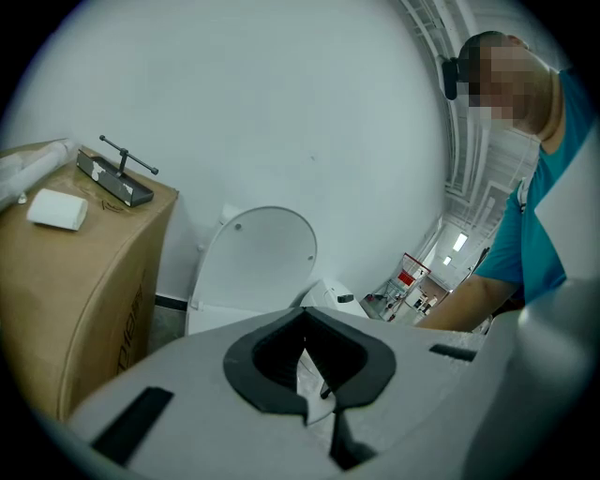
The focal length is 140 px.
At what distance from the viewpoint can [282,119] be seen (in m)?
0.449

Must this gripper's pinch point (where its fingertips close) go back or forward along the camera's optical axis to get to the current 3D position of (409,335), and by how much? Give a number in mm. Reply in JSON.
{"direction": "back", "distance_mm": 56}

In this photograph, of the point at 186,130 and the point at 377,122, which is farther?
the point at 377,122

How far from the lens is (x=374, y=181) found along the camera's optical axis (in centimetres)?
81.3

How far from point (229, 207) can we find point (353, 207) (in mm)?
713

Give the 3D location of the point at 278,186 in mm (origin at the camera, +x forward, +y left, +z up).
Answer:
(579, 88, 221)

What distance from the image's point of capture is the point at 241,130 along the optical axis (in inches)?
16.25

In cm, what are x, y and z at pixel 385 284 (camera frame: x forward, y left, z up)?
(206.3, -141.7, -76.9)

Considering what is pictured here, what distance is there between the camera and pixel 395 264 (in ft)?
5.884

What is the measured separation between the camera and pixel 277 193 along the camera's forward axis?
592 millimetres

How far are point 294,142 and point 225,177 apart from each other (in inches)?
12.16

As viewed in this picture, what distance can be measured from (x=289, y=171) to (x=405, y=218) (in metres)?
1.357

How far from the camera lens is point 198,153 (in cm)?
38.6

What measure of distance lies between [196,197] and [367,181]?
89.8 centimetres

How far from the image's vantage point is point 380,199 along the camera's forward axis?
0.923 metres

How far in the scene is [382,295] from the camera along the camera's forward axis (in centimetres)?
234.4

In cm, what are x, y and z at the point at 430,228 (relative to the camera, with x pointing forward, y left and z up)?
(201.6, -236.3, 17.4)

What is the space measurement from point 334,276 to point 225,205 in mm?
972

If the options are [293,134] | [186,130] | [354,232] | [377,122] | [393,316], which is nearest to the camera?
[186,130]

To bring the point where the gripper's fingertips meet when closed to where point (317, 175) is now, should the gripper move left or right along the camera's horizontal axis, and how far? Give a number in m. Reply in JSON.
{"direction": "right", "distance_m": 0.075}

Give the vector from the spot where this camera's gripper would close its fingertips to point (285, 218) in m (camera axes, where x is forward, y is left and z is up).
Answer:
(0.297, 0.049, 0.109)

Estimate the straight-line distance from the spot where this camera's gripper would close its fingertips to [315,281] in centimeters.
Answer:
97.4

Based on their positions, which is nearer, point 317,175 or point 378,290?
point 317,175

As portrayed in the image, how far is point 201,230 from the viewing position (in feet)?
1.700

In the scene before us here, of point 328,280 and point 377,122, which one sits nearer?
point 377,122

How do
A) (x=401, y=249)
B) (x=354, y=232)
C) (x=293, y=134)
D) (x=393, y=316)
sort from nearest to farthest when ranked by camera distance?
(x=293, y=134) → (x=354, y=232) → (x=401, y=249) → (x=393, y=316)

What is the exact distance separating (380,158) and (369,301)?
1943 millimetres
